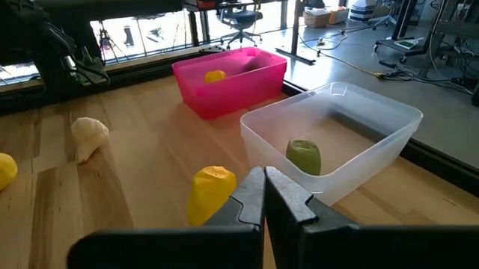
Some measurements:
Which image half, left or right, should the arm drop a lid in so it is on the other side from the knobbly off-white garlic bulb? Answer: right
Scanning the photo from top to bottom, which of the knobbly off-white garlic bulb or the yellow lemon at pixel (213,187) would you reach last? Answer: the yellow lemon
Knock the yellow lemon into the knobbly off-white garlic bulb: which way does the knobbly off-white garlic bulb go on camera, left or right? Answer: left
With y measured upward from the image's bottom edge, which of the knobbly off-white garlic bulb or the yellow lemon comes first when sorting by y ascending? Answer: the yellow lemon
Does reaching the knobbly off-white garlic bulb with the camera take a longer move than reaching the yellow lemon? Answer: yes
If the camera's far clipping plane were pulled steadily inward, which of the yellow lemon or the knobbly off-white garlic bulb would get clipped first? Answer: the knobbly off-white garlic bulb
